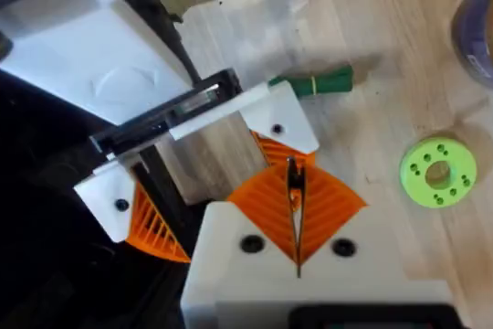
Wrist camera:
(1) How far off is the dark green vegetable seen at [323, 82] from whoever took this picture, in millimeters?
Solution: 374 mm
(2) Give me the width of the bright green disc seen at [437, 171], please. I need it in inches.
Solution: 3.4 in
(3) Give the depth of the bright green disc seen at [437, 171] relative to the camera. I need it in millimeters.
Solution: 421 mm
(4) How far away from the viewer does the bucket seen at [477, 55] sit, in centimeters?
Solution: 32.8 cm
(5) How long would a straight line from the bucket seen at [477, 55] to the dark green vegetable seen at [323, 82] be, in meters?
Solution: 0.154 m
